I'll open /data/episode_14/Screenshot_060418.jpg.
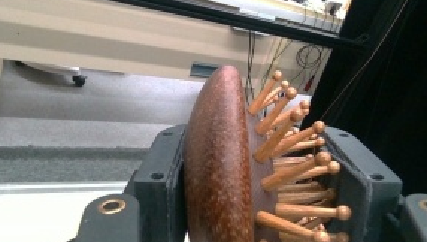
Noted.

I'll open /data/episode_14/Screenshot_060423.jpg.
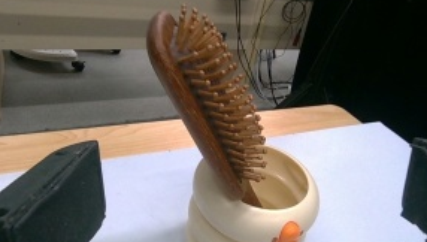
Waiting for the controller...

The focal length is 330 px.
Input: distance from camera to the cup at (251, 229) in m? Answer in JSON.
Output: {"estimate_m": 0.22}
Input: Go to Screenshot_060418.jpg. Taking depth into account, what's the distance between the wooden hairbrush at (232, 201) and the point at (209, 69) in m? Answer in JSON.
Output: {"estimate_m": 1.41}
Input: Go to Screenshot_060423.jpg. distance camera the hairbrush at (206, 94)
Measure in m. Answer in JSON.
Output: {"estimate_m": 0.18}
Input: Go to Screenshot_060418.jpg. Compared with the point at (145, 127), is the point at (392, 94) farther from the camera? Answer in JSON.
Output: {"estimate": false}
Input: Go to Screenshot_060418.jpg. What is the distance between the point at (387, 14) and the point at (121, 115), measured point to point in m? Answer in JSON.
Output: {"estimate_m": 1.25}
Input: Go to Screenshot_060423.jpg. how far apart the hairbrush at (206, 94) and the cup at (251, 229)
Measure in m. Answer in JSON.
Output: {"estimate_m": 0.10}
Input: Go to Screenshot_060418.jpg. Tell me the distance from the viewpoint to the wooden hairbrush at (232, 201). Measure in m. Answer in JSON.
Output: {"estimate_m": 0.07}
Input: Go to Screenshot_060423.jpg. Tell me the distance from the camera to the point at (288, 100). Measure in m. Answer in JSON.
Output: {"estimate_m": 1.56}
